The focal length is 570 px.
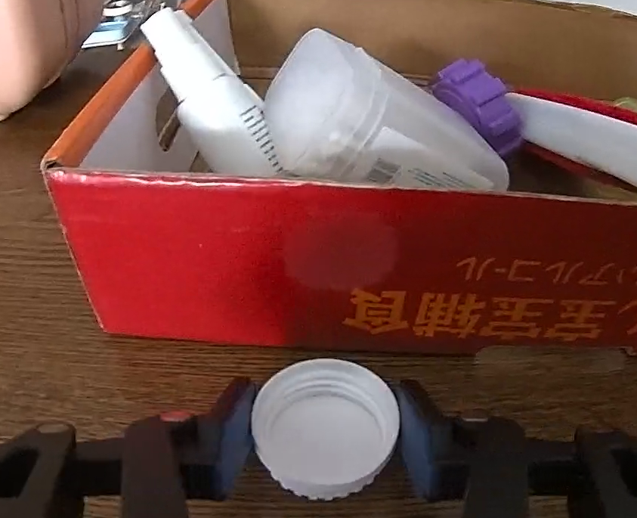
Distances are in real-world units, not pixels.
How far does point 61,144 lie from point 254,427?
99mm

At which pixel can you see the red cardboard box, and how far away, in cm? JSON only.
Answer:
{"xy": [406, 274], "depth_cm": 15.8}

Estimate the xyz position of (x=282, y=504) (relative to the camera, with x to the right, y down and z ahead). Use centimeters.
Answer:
(-1.0, 6.8, 14.6)

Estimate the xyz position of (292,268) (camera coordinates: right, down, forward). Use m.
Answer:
(-0.007, 0.003, 0.160)

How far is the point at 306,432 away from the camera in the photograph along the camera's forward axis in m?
0.143

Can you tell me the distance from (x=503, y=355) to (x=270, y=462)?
0.302 ft

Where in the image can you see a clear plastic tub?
[369, 122]

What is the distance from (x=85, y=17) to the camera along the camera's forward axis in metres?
0.348

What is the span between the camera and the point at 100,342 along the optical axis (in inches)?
7.51

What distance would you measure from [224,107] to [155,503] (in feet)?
0.531

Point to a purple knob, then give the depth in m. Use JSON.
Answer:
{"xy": [478, 103], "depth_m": 0.236}

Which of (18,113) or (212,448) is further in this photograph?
(18,113)

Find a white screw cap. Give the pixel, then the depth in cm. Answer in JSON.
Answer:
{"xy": [326, 435], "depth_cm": 14.2}

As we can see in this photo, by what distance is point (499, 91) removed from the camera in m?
0.233

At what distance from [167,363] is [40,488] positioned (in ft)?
0.369

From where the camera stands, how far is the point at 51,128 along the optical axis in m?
0.311

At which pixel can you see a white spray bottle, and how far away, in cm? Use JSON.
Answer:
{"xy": [210, 107], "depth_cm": 20.5}

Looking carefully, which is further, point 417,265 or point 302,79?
point 302,79

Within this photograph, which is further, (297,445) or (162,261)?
(162,261)

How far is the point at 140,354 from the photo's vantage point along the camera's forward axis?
18.7 centimetres

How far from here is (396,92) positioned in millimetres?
198

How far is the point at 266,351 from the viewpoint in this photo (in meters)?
0.188
